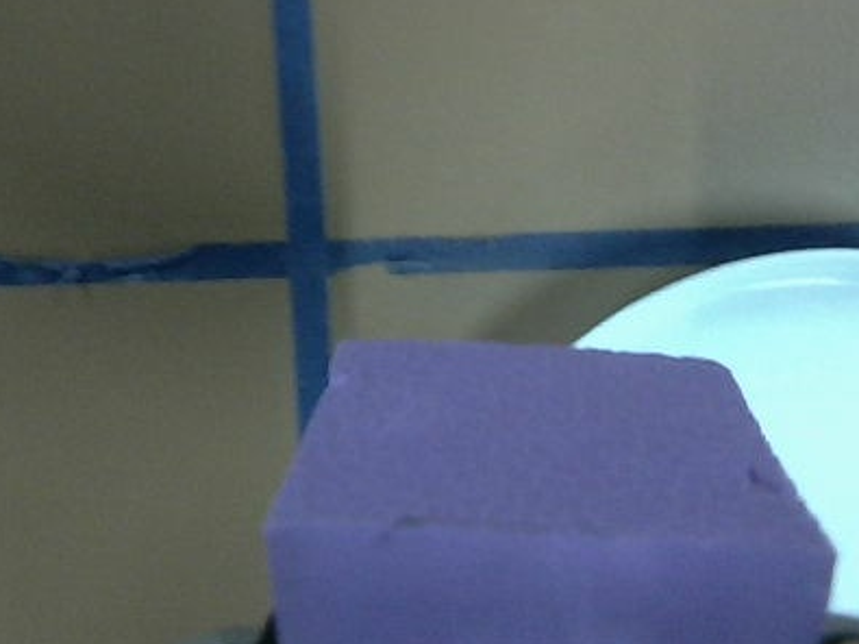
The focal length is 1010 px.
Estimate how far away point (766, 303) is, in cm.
26.3
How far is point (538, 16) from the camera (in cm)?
25.9
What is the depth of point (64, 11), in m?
0.259
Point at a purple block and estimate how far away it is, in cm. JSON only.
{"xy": [549, 514], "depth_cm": 11.4}
